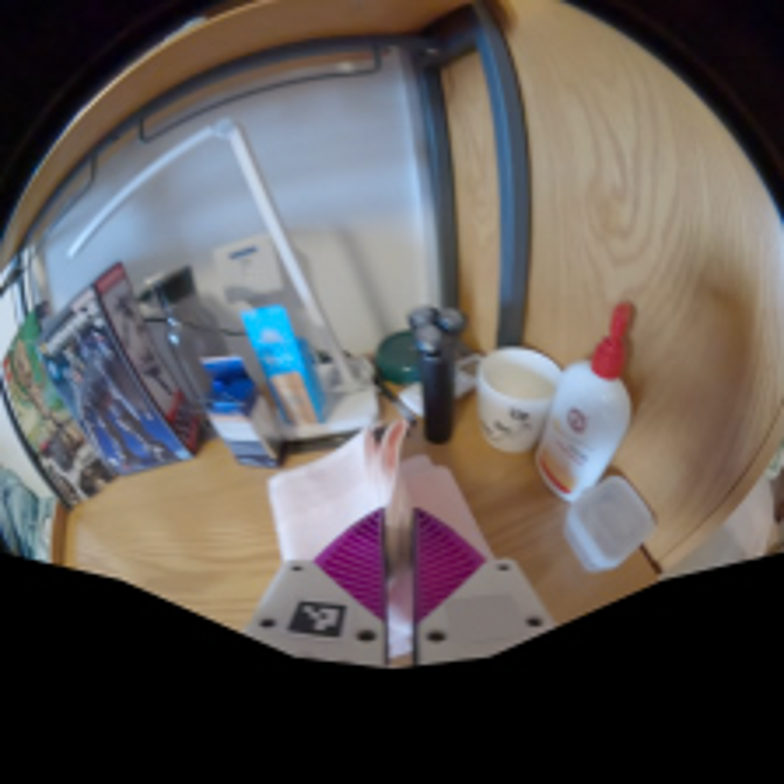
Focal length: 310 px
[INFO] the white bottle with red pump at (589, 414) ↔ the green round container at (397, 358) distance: 11.7 inches.
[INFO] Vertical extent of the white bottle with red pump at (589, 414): 6.9 inches.
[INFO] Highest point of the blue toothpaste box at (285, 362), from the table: 7.1 inches.
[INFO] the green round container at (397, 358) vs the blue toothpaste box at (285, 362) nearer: The blue toothpaste box.
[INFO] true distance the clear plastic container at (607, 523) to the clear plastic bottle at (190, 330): 19.1 inches.
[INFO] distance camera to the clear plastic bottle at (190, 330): 11.8 inches.
